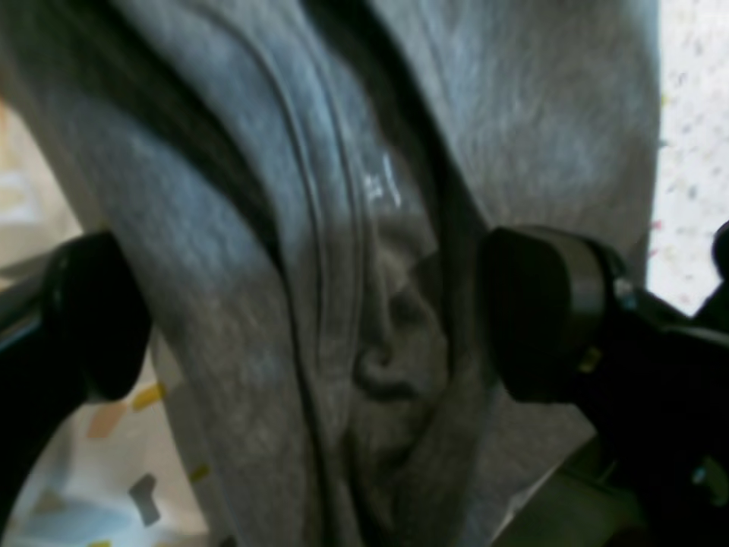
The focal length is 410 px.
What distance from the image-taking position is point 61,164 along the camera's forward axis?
0.075 m

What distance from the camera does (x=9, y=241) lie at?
0.073 m

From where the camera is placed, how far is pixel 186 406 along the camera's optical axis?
93 millimetres

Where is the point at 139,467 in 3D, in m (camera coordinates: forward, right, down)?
(0.103, -0.060, 0.051)

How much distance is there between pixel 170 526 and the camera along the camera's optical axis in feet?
0.347

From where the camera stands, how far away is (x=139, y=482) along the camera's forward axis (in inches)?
4.14

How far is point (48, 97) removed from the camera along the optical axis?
0.071 m

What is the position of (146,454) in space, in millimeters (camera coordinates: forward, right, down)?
(100, -56, 46)

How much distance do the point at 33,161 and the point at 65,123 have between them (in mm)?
10

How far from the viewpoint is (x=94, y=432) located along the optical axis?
96mm

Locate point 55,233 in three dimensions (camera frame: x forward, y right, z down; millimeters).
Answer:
(76, -61, -8)

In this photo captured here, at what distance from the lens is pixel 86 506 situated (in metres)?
0.099

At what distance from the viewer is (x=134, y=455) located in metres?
0.101
